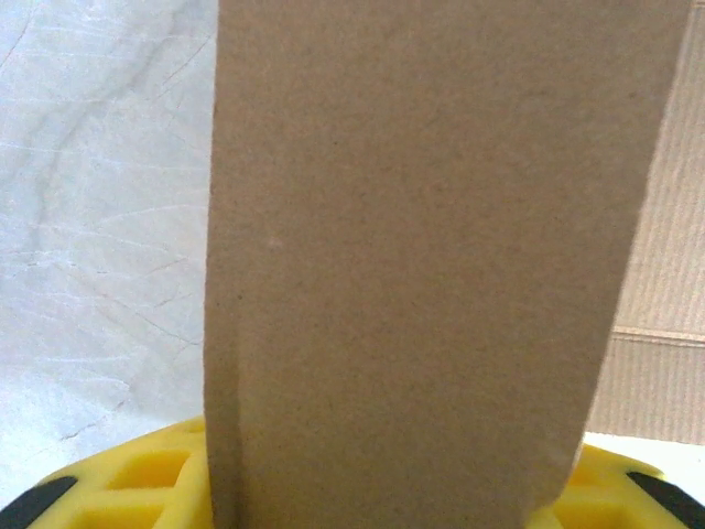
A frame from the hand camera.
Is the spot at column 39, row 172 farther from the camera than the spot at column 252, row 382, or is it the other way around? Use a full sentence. Between the spot at column 39, row 172 and the spot at column 252, row 382, the object deeper in the scene is the spot at column 39, row 172.
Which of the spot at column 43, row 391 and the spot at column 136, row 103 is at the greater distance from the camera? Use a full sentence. Of the spot at column 43, row 391 and the spot at column 136, row 103, the one farther from the camera is the spot at column 43, row 391.
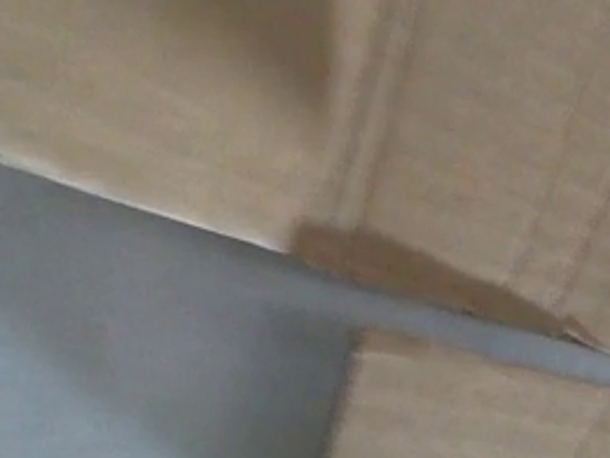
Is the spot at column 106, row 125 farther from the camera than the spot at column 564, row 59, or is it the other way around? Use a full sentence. Between the spot at column 106, row 125 and the spot at column 564, row 59, the object deeper in the scene is the spot at column 564, row 59.
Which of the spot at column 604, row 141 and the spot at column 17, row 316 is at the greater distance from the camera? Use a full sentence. Of the spot at column 604, row 141 and the spot at column 17, row 316, the one farther from the camera is the spot at column 604, row 141.
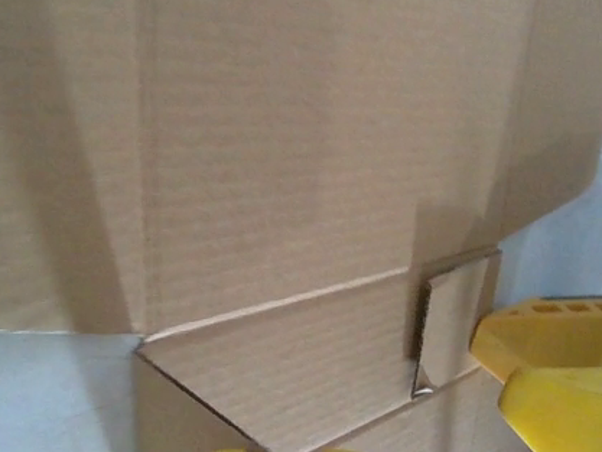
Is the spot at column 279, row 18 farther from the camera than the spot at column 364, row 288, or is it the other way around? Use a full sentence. Between the spot at column 279, row 18 and the spot at column 364, row 288, the object deeper in the scene is the spot at column 364, row 288.
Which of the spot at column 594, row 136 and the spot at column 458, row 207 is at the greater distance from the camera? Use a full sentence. Of the spot at column 594, row 136 and the spot at column 458, row 207, the one farther from the camera is the spot at column 594, row 136.
